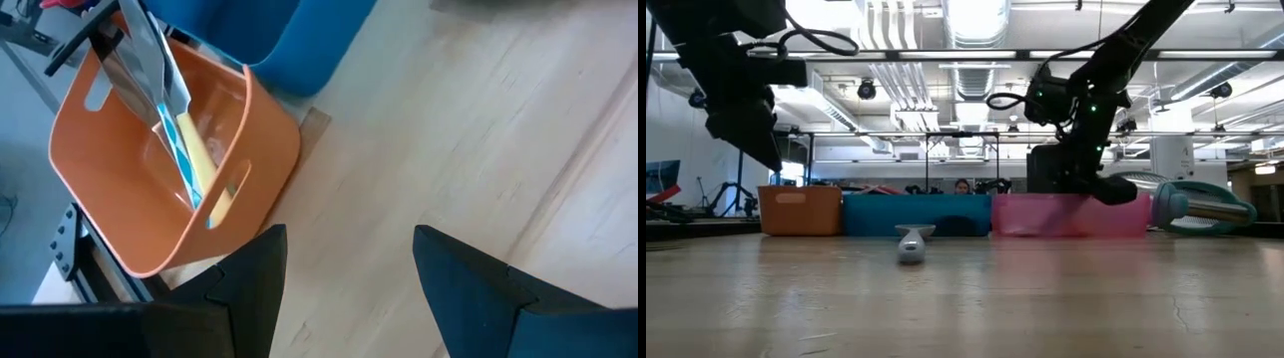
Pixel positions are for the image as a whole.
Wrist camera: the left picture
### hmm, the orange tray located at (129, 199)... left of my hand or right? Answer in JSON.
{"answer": "left"}

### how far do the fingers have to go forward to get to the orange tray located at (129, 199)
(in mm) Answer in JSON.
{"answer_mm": 152}

